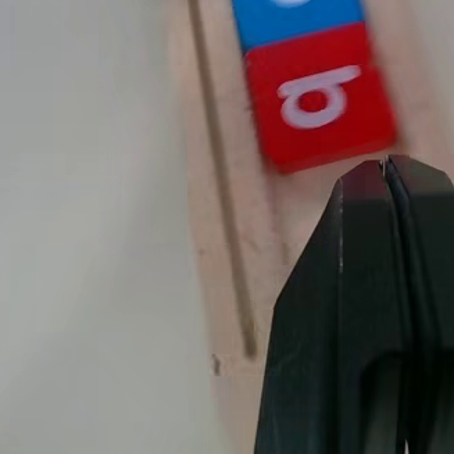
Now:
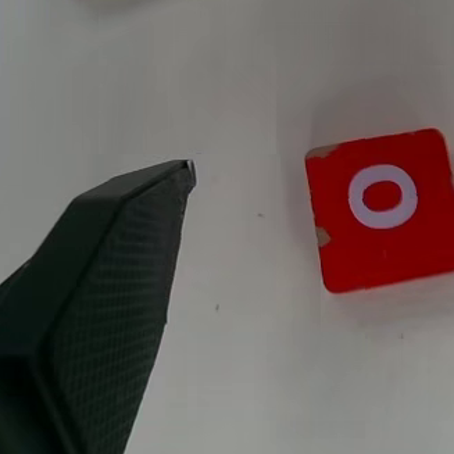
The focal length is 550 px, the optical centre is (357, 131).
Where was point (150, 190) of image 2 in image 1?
on the gripper
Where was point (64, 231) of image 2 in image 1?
on the gripper
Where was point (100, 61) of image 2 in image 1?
out of view
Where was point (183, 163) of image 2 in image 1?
on the gripper
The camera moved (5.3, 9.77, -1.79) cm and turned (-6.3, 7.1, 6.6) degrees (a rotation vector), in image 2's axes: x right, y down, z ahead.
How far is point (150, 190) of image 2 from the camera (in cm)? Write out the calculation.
Same point in image 1: it moves with the camera, so can't triangulate
Estimated depth ≈ 8.3 cm
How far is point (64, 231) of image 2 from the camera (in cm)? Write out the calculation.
Same point in image 1: it moves with the camera, so can't triangulate
Estimated depth ≈ 6.9 cm
